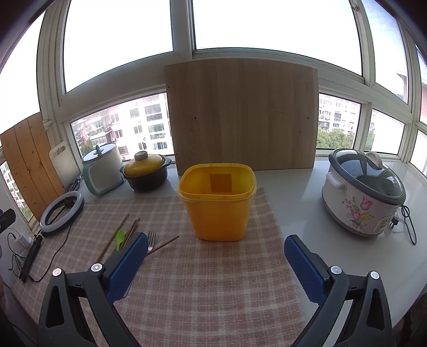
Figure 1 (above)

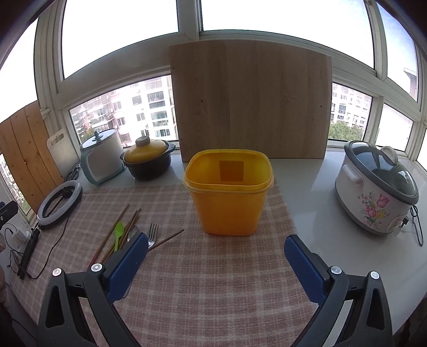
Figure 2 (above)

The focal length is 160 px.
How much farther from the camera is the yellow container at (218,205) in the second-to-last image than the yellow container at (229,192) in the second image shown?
48mm

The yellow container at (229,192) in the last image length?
~171mm

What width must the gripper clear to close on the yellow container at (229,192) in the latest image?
~116mm

